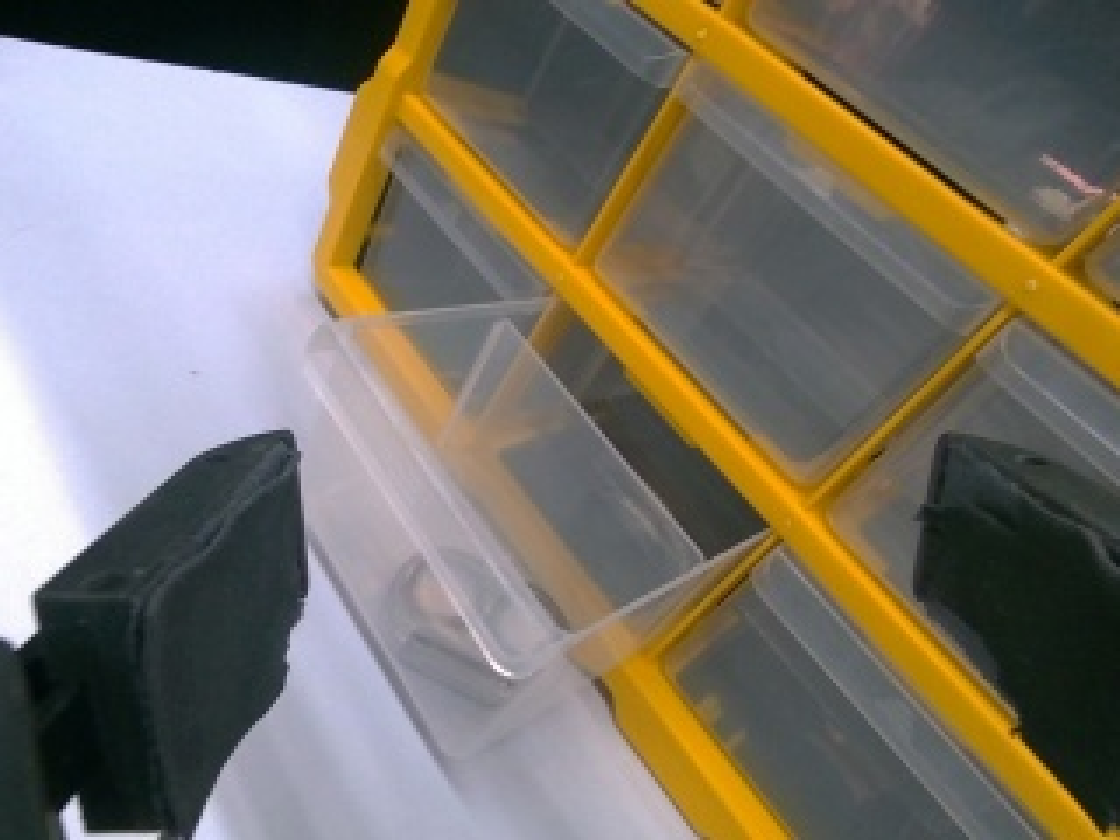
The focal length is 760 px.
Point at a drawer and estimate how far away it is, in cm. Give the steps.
Location: (789, 288)
Opposite edges: (664, 159), (902, 396)
Size in the image = √((902 - 664)² + (396 - 159)²) = 336 px
Real size ≈ 10.9 cm
Distance from the camera = focal length · real size / size in the image = 760 · 10.9 / 336 = 24.7 cm
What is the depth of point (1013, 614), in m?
0.081
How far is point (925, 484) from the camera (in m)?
0.217
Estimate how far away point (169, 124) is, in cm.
45.0
